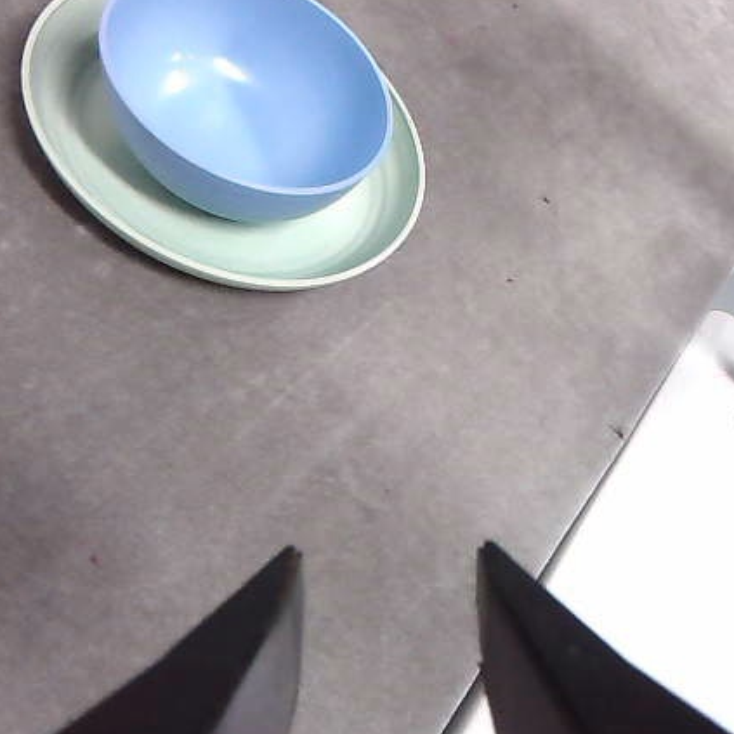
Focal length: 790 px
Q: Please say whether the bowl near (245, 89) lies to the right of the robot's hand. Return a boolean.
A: False
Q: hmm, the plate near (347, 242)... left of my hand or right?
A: Left, no doubt.
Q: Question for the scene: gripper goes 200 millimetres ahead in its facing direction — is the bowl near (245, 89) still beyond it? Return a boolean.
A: True
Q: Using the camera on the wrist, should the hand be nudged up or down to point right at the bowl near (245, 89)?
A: Go up to aim at the bowl near (245, 89).
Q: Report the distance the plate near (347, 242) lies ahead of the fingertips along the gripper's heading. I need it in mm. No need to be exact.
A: Roughly 307 millimetres.
